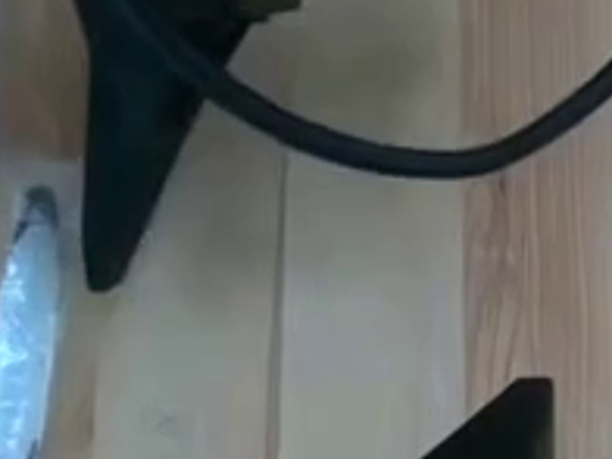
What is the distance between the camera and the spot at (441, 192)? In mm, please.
roughly 255 mm

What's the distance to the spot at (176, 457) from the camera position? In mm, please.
roughly 253 mm

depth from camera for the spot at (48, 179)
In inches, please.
roughly 11.0 in

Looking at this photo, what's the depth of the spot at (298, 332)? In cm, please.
roughly 25.4 cm

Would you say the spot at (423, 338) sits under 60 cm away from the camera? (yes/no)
yes

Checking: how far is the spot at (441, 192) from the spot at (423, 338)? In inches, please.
roughly 1.5 in

